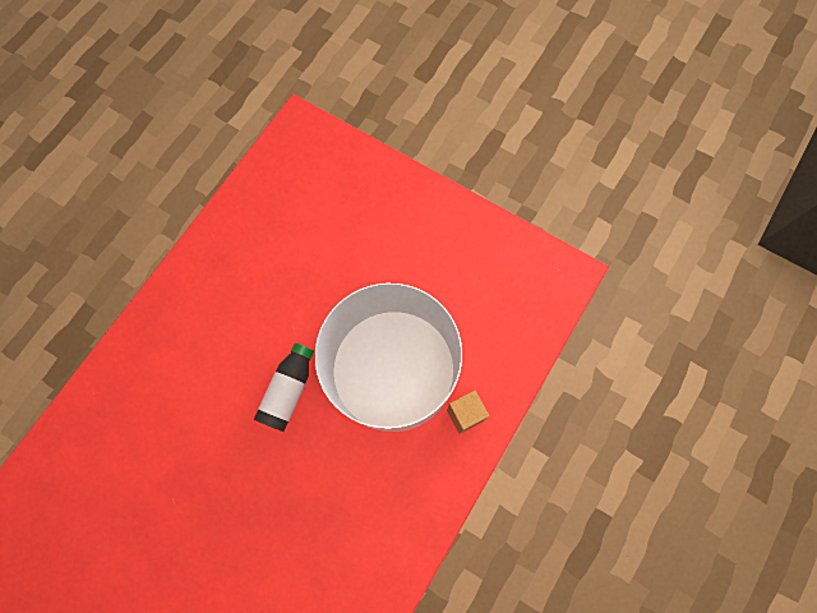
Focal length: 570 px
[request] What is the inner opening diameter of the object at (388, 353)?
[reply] ~175 millimeters
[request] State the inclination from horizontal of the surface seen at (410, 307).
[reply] ~87 degrees
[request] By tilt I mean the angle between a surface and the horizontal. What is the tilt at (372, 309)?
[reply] ~87 degrees
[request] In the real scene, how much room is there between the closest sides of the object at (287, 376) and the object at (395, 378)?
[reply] ~26 millimeters
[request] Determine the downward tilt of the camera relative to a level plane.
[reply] ~74 degrees
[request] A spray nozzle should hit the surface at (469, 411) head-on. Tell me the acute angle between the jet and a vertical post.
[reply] ~0 degrees
